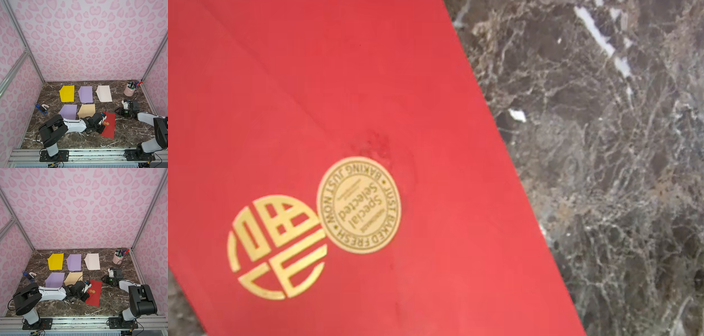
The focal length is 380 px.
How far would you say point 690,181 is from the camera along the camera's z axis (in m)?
0.206

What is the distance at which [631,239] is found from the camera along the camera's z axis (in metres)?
0.175

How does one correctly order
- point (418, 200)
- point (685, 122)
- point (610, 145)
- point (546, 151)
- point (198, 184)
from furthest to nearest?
1. point (685, 122)
2. point (610, 145)
3. point (546, 151)
4. point (418, 200)
5. point (198, 184)

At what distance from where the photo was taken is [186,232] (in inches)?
3.31

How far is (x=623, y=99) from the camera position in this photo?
7.42 inches

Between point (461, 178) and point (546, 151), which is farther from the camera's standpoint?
point (546, 151)

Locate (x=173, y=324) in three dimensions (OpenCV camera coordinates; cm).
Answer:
(-6.2, 3.4, 7.8)

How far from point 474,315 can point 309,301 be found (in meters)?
0.055

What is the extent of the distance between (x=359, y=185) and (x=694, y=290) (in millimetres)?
174

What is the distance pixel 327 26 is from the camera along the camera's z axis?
0.116m

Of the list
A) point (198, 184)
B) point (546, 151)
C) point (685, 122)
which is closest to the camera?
point (198, 184)

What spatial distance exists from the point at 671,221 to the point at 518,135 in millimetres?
95

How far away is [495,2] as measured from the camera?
15.7 centimetres

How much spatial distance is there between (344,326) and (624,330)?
12.3 cm

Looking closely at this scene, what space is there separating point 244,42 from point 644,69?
6.95 inches

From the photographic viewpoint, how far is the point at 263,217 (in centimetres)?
9.4

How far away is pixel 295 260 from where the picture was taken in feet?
0.314

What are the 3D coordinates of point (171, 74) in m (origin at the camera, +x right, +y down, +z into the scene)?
(-0.066, -0.021, 0.090)

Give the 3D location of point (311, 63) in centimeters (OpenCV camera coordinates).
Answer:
(-3.7, -2.7, 11.0)

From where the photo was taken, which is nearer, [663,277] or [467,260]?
[467,260]

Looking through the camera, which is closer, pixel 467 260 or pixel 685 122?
pixel 467 260

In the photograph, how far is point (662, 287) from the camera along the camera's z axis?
7.09 inches

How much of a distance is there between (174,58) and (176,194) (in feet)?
0.104
